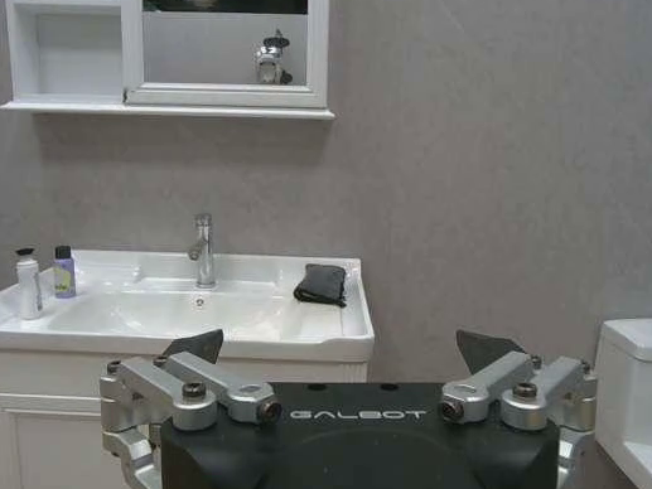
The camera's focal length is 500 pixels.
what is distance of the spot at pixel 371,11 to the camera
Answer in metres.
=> Around 1.197 m.
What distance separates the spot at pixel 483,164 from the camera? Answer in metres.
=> Roughly 1.285 m from the viewpoint.
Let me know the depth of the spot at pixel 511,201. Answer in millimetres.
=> Estimated at 1307 mm.
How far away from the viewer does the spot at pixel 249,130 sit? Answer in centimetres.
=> 126.0 cm from the camera.
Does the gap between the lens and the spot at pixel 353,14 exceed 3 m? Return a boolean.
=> False
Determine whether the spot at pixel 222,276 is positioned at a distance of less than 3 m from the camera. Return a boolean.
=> True
